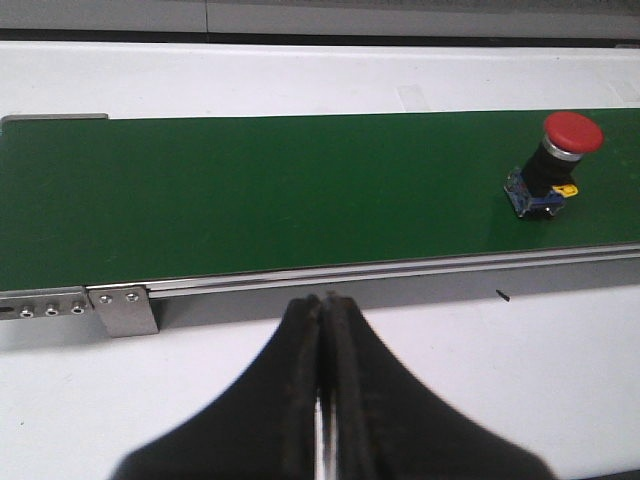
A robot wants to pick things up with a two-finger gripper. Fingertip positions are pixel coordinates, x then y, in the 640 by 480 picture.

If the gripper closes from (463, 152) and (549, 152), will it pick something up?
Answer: No

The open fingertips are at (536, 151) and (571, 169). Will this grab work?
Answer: No

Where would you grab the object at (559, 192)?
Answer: [[515, 139], [594, 181]]

